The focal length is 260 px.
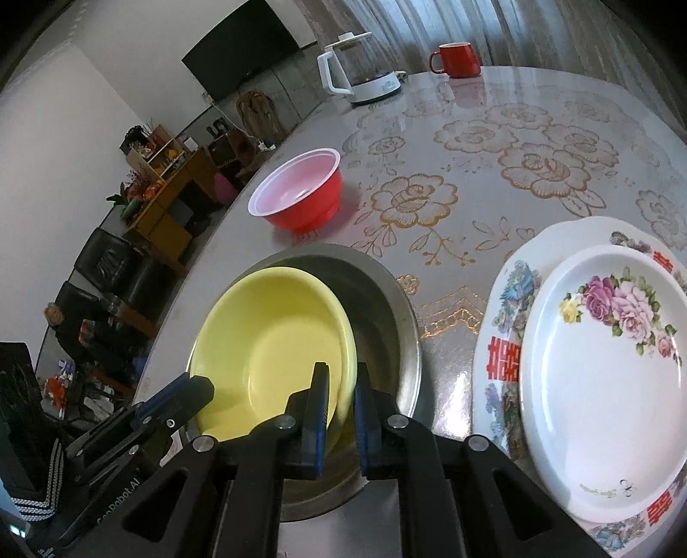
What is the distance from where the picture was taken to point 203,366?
156mm

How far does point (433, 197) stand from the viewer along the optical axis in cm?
23.3

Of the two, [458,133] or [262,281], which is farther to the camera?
[458,133]

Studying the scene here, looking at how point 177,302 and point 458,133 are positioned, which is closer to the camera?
point 458,133

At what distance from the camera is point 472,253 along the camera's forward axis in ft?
0.605

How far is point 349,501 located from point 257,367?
0.362 feet

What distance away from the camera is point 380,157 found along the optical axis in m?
0.314

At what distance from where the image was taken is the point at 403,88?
0.460 m

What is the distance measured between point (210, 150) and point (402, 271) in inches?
111.04

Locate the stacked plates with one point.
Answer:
(601, 386)

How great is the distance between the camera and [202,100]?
1.720 m

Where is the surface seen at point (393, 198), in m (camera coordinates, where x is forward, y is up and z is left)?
(0.256, 0.106, -0.057)

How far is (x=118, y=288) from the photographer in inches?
74.68

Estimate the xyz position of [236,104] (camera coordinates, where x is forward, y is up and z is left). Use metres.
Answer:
(1.727, 1.724, 0.905)

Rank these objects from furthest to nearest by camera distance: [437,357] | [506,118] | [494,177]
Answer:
[506,118], [494,177], [437,357]

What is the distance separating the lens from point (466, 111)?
30.4 centimetres

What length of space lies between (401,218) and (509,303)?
5.77 inches

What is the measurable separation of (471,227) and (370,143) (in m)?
0.240
